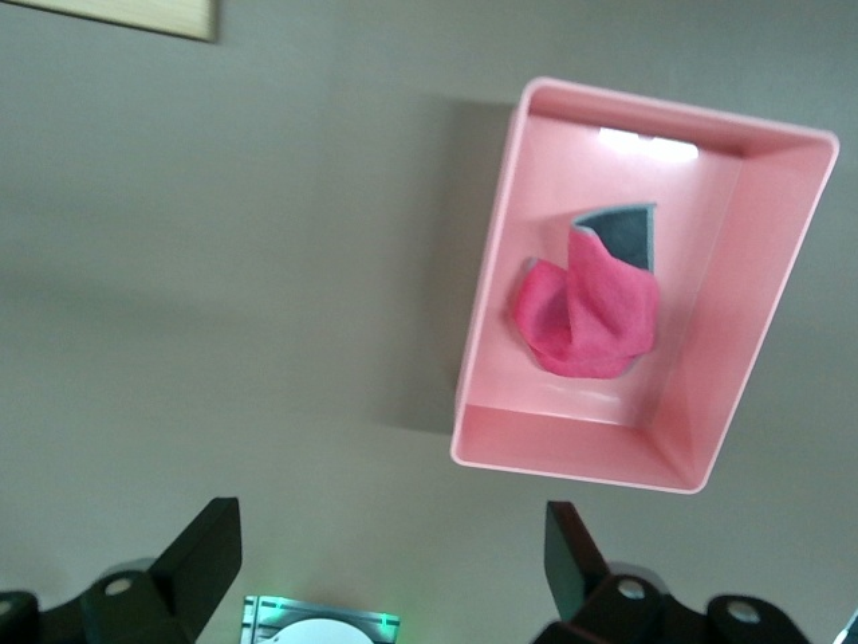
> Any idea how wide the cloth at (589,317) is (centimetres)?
approximately 12.6cm
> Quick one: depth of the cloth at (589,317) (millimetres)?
approximately 471mm
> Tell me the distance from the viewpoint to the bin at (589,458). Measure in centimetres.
approximately 50.2cm
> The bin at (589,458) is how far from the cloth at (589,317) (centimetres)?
approximately 14.0cm
